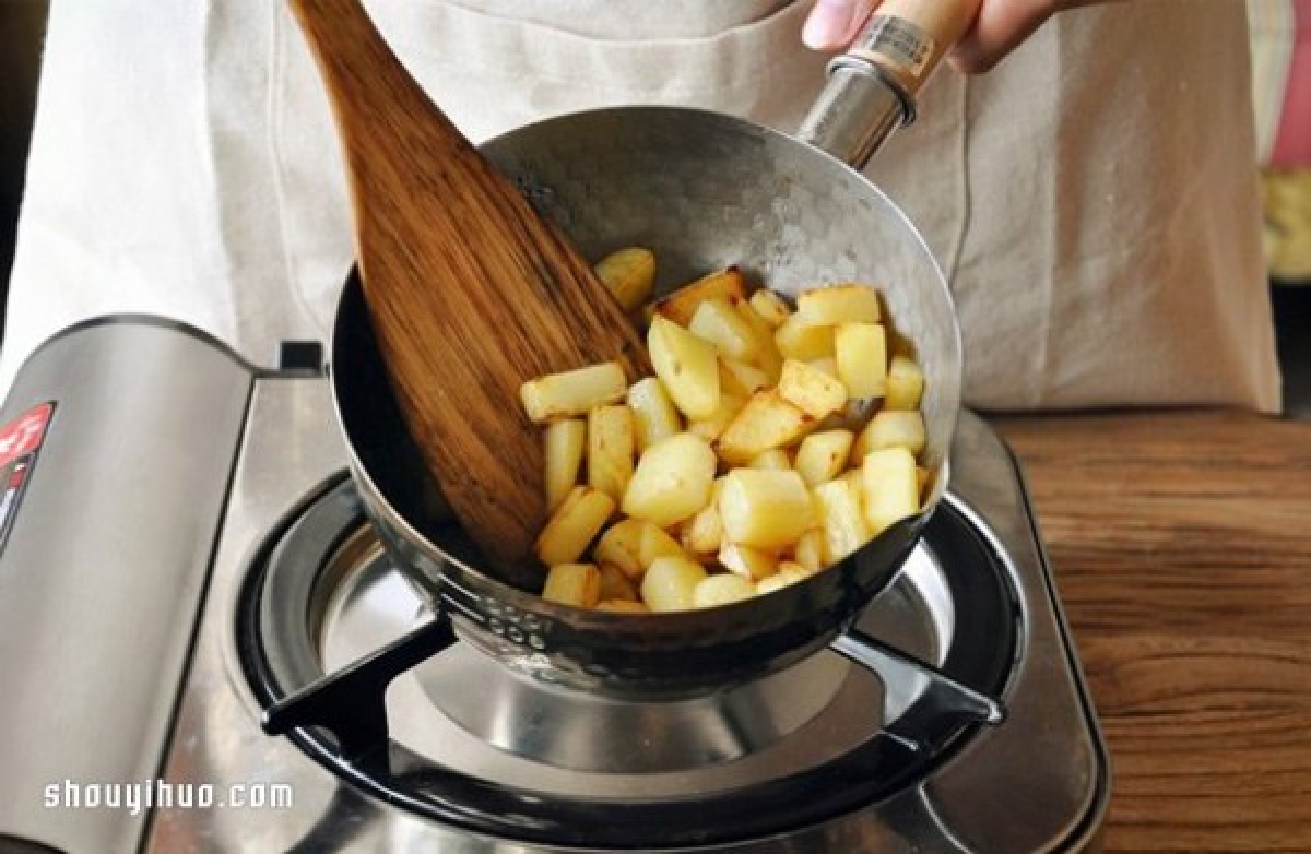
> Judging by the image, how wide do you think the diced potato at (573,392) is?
Best guess: 13 millimetres.
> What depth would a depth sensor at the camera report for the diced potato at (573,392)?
730 millimetres from the camera.
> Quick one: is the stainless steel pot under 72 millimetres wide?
No.
